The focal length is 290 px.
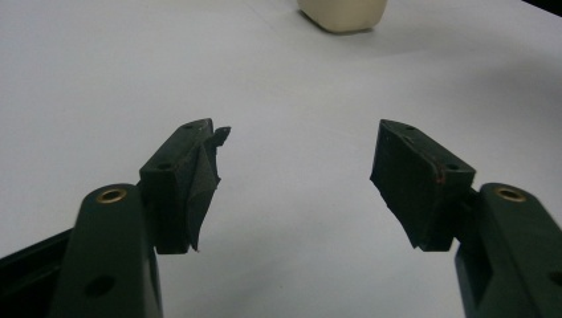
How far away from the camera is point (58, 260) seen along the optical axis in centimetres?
6.6

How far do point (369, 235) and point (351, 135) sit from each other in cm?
7.8

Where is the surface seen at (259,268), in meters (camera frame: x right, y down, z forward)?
(-0.010, 0.051, 0.133)

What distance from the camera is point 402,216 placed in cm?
9.4

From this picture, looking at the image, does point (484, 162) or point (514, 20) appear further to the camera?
point (514, 20)

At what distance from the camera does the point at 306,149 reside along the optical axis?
0.191 meters

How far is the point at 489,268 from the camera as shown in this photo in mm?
65

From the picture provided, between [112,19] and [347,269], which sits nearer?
[347,269]

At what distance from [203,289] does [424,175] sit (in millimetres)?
100

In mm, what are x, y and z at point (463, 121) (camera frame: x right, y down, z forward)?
(153, -32, 240)

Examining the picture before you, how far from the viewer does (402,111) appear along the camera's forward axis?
9.29 inches

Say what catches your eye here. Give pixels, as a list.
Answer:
- cup [342, 13]

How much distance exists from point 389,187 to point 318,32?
10.22 inches

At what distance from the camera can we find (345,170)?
183mm

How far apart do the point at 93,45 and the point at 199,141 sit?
0.210m

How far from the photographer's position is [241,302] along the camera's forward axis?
0.122m

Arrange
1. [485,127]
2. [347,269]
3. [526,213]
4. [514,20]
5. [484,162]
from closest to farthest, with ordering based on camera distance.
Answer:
[526,213]
[347,269]
[484,162]
[485,127]
[514,20]

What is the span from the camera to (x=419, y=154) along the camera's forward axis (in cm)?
8.3
